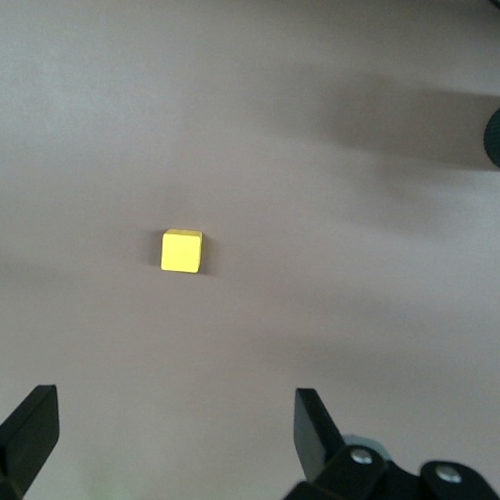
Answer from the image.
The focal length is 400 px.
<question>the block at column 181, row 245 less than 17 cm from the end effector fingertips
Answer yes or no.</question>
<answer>no</answer>
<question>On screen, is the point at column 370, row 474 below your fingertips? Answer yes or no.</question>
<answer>yes</answer>
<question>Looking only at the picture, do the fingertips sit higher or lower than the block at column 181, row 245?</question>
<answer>lower</answer>
